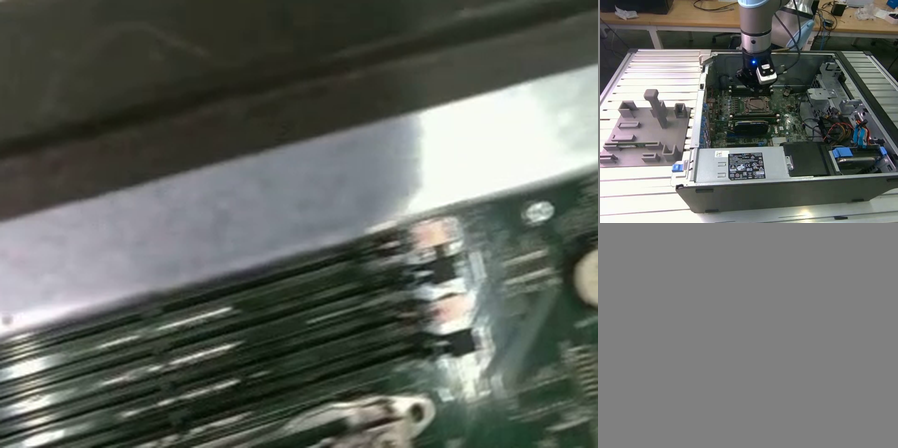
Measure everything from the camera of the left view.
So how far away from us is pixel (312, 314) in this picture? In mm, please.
191
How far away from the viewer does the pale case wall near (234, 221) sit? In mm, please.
40
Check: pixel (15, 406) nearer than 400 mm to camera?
Yes
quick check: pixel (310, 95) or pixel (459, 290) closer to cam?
pixel (310, 95)
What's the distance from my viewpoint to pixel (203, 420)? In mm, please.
184
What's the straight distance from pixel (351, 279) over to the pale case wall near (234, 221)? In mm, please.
155
